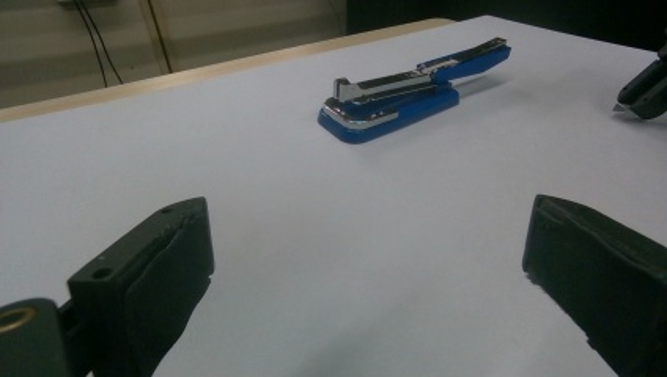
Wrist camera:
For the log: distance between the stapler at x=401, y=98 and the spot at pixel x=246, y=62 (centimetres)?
27.4 cm.
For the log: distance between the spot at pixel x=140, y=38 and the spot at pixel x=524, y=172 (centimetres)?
140.1 cm.
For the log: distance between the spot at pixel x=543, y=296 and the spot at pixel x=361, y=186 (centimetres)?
11.9 cm.
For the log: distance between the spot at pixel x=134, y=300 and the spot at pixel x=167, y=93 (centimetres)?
33.1 cm.
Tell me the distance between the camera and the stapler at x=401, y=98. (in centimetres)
29.4 cm.
